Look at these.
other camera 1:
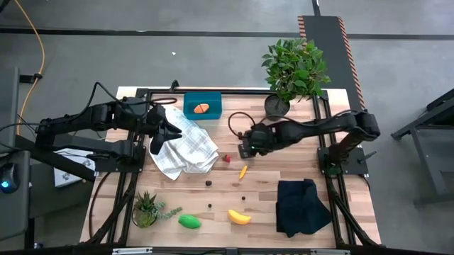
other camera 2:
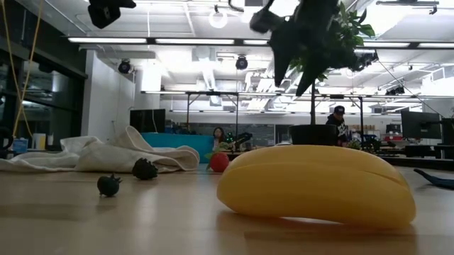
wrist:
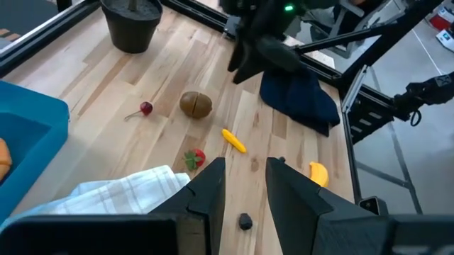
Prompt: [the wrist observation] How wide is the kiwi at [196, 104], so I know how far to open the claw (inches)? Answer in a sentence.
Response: The width of the kiwi at [196, 104] is 2.5 inches.

